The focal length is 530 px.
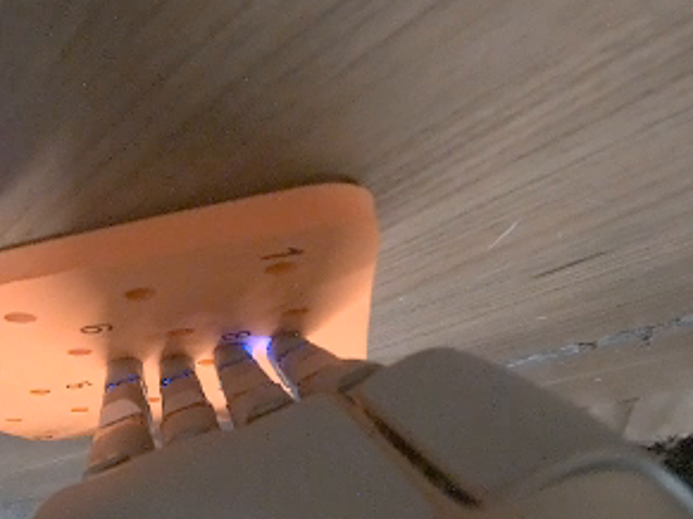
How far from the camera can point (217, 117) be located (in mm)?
77

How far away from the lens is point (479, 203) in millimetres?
116

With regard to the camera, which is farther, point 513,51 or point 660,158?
point 660,158

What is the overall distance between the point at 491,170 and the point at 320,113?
0.04 meters

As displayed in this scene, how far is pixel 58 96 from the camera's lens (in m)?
0.07

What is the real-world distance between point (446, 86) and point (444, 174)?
0.02 meters

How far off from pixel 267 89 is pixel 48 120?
0.103 ft

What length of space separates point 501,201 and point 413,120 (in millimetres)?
34

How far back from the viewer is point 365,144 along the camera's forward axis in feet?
0.30

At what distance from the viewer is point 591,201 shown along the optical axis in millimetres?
125

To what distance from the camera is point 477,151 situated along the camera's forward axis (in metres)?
0.10

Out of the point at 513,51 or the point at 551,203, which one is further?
the point at 551,203

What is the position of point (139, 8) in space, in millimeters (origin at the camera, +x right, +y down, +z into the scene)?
(-24, -27, 60)

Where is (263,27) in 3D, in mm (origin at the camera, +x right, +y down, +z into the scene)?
(-11, -26, 68)

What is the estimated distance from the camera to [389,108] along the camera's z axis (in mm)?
87

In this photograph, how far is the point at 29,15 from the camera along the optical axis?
5.6cm
